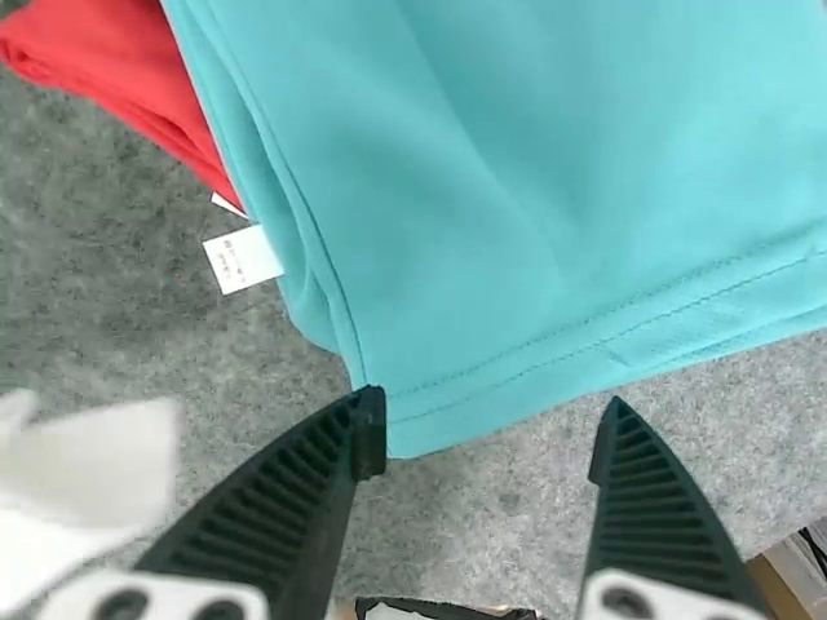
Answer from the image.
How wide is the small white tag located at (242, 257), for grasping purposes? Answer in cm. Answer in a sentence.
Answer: My estimate is 1.5 centimeters.
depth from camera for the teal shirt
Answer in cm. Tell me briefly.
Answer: About 14.5 centimeters.
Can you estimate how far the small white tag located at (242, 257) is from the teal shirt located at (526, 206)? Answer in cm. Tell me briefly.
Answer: Roughly 7.1 centimeters.
